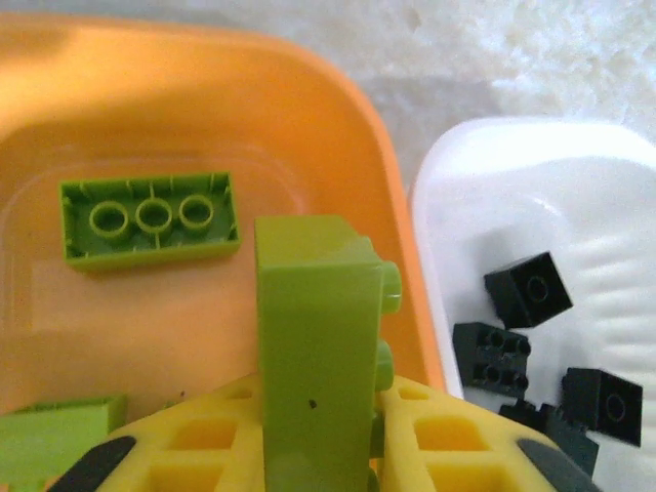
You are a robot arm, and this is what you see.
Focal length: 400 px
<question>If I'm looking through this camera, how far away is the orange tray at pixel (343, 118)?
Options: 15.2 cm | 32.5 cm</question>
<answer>15.2 cm</answer>
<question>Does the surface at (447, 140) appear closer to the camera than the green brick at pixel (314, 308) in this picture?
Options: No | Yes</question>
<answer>No</answer>
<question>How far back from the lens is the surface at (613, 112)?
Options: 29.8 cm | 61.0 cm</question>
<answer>29.8 cm</answer>
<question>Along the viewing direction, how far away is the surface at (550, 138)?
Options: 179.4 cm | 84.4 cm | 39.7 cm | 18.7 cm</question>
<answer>18.7 cm</answer>
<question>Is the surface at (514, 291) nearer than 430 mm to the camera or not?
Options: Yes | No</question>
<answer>Yes</answer>
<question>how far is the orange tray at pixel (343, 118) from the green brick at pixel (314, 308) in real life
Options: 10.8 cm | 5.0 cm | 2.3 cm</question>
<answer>10.8 cm</answer>
